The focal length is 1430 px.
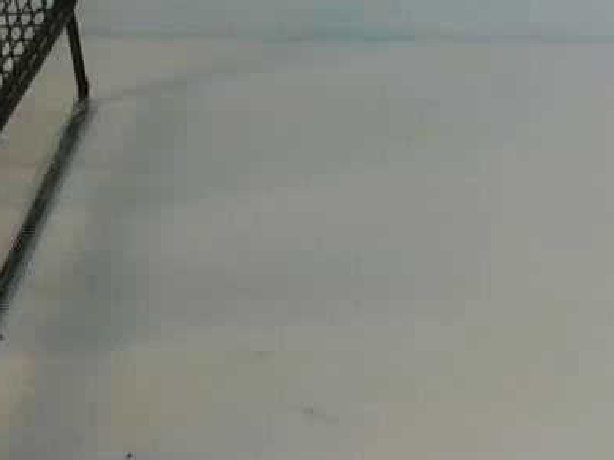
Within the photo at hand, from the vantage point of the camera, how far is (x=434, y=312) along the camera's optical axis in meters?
0.41

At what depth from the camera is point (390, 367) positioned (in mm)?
391

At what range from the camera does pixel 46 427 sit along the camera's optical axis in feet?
1.21

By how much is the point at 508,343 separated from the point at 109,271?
122 mm

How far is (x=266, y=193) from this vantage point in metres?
0.47

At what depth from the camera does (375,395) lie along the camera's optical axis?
38.0 centimetres

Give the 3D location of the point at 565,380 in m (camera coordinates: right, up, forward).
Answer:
(0.070, -0.041, 0.384)

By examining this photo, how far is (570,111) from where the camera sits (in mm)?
521

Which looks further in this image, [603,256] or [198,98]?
[198,98]

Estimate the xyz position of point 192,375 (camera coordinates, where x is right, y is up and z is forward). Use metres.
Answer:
(-0.031, -0.040, 0.388)

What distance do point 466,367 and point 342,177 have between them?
111 millimetres

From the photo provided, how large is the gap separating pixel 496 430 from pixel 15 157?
0.21 m

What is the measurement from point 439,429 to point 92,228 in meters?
0.14

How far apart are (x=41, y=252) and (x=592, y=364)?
0.560 feet

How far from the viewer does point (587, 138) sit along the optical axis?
504mm

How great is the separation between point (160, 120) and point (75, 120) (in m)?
0.03

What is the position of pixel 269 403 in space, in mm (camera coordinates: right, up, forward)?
(-10, -46, 378)

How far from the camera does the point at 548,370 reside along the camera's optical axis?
38.9cm

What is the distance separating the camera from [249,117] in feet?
1.70

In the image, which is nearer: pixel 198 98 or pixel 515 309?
pixel 515 309
